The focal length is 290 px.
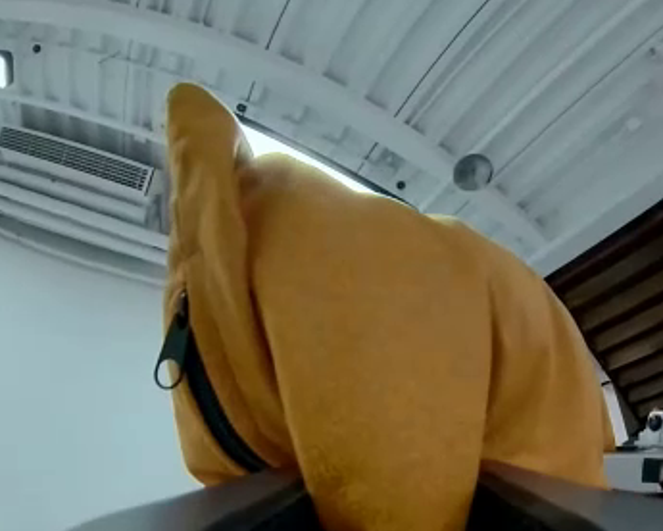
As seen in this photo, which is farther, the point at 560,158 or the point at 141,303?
the point at 141,303

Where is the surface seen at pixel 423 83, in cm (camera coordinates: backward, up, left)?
(-134.2, 93.9, -42.4)

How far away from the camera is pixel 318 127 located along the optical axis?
1.589 meters

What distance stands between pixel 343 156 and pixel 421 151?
0.468 metres

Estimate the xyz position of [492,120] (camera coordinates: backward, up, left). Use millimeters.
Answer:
(-1404, 843, -847)

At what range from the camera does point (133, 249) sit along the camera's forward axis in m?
1.883

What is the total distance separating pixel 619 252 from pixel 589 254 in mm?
278

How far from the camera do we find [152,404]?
165.3 centimetres

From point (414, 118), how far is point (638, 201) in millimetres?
1533

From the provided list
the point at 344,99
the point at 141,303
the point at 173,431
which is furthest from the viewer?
the point at 141,303

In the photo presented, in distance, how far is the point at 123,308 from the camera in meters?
1.940

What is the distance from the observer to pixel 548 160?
1.479 m

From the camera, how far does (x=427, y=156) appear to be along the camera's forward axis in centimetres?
145.8

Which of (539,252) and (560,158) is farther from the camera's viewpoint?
(539,252)

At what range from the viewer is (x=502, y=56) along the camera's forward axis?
114.9 cm

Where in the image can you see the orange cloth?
(348, 404)

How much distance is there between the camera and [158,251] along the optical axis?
1.904 m

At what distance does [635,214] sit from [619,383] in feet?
5.887
